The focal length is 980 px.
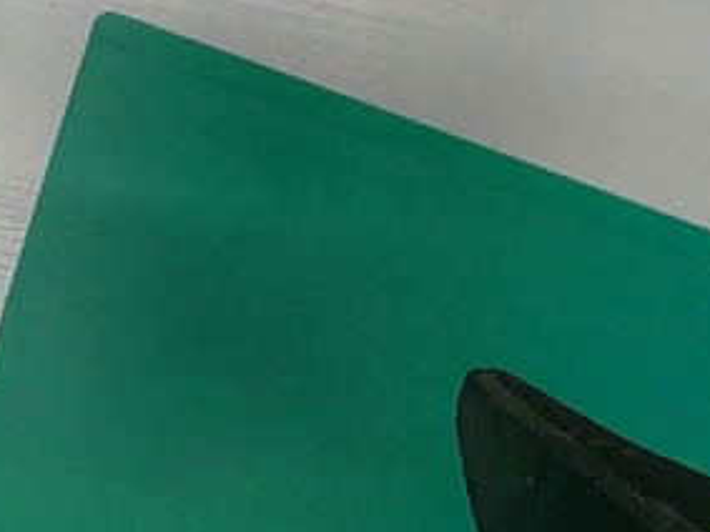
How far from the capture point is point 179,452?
294mm

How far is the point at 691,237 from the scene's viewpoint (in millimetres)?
298

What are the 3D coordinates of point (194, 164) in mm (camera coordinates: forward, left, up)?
(274, 45, 29)

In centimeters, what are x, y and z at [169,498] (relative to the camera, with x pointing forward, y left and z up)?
(29.7, 5.7, -7.1)

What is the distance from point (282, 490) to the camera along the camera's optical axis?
301mm

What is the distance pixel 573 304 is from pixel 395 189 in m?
0.063

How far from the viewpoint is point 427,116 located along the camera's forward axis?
0.279 m

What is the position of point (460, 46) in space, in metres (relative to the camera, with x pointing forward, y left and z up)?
(0.275, -0.028, 0.060)

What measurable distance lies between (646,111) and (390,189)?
7.4 cm

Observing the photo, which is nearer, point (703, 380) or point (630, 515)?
point (630, 515)

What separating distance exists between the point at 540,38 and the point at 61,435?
0.588ft

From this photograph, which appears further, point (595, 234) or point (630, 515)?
point (595, 234)

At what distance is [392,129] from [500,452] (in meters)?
0.158

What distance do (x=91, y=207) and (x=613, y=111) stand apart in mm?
149

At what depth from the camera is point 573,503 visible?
4.24 inches

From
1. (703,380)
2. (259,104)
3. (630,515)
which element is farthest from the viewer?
(703,380)

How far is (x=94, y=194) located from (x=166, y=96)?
35mm

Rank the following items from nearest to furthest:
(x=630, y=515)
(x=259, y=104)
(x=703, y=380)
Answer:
(x=630, y=515) → (x=259, y=104) → (x=703, y=380)

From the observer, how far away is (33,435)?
0.941ft

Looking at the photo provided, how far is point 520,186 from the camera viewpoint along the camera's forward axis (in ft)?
0.943

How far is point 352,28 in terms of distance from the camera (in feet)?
0.886

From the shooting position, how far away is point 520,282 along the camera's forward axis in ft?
0.964
